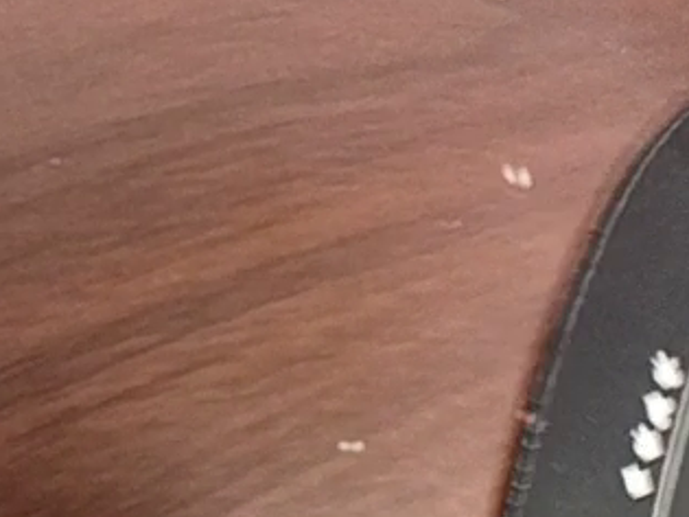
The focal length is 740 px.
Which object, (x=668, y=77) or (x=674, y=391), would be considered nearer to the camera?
(x=674, y=391)

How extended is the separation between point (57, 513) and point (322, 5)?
11.6 cm

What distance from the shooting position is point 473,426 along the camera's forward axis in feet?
0.492

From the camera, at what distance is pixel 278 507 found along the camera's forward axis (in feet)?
0.408

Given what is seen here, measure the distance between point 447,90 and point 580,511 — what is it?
0.103 meters

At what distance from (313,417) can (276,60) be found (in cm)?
7.2

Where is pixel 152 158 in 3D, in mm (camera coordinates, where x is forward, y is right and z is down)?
(129, -34, -18)

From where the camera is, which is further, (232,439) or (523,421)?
(523,421)

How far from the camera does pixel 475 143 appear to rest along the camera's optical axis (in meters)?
0.170

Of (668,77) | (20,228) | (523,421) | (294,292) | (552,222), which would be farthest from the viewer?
(668,77)

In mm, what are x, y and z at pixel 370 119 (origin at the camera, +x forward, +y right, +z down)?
(156, 6, -30)

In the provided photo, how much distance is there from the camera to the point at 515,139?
0.177 m

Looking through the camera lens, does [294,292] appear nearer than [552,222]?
Yes

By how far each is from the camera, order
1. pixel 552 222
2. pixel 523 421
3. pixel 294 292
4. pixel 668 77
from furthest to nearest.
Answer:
pixel 668 77 → pixel 552 222 → pixel 523 421 → pixel 294 292

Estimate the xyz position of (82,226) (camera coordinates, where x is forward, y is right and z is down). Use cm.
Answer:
(12.0, -4.4, -0.6)

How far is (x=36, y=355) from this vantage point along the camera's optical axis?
11.1 centimetres

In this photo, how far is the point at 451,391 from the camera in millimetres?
149

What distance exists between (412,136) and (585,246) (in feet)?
0.182

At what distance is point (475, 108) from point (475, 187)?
0.068ft

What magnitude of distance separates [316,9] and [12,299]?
0.293 feet

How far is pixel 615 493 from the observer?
0.165m

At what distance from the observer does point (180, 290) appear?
126 millimetres

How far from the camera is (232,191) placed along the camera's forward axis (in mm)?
136
